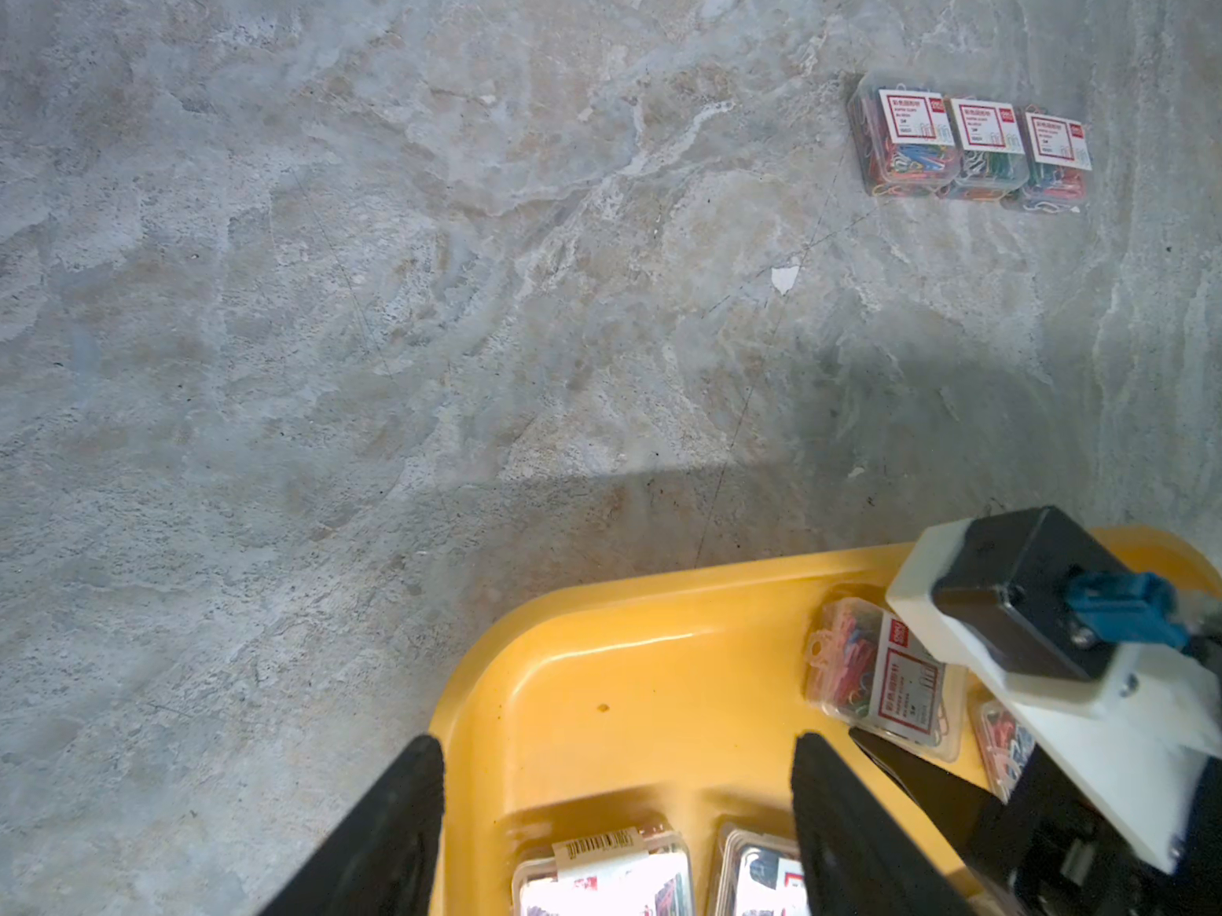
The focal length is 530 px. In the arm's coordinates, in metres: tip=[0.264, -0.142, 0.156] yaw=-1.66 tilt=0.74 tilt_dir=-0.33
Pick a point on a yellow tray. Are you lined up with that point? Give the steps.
Yellow tray: pixel (622, 708)
Going straight down, the gripper lands at: (548, 663)
Error right in the image ~ 0.033 m
Error up in the image ~ -0.019 m
Image right, in the arm's axes = (cos(yaw), sin(yaw)) = (cos(-1.66), sin(-1.66)) = (-0.089, -0.996)
Image up, in the arm's axes = (-sin(yaw), cos(yaw)) = (0.996, -0.089)
Move = error right * image right + error up * image up = 0.033 * (-0.089, -0.996) + (-0.019) * (0.996, -0.089) = (-0.022, -0.031) m
Target = tip + move = (0.264, -0.142) + (-0.022, -0.031) = (0.242, -0.173) m
Length of the move = sqrt((-0.022)**2 + (-0.031)**2) = 0.038 m
Lined up (within 0.02 m)? 0.038 >= 0.02, so no
